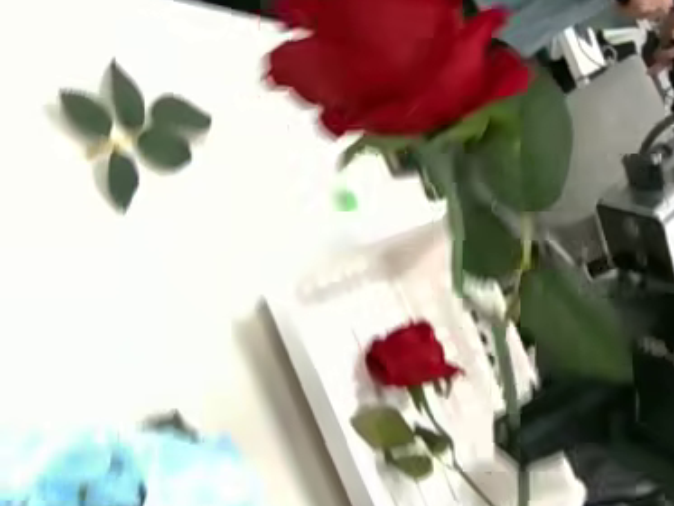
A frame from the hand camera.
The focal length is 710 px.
For the serrated green leaf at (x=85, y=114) versus the red rose bloom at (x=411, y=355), the bigger one in real life is the red rose bloom.
Vertical direction in the photo, the serrated green leaf to the red rose bloom: down.
The horizontal direction the serrated green leaf must move in the image to reach the red rose bloom is right.
